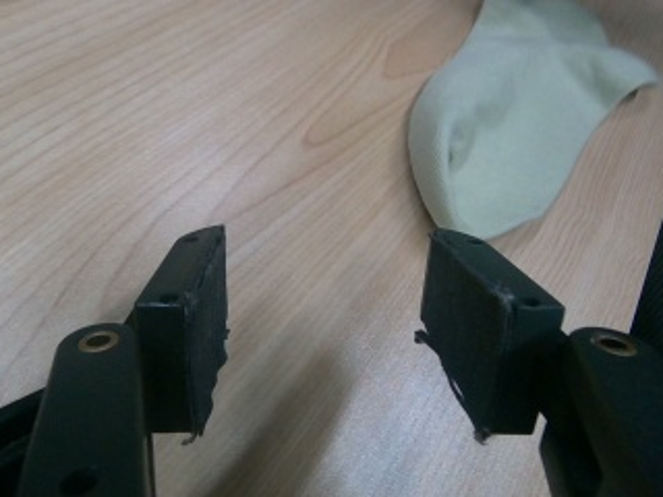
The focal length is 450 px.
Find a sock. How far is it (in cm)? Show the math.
Location: (512, 106)
Endpoints: (448, 64), (570, 167)
Size in pixels = sqrt((570 - 448)^2 + (167 - 64)^2) = 160 px
Actual size: about 6.7 cm
Distance from the camera = focal length * actual size / size in pixels = 450 * 6.7 / 160 = 18.8 cm
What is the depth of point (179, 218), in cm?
13.2
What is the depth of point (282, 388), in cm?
11.4
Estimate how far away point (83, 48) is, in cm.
15.6
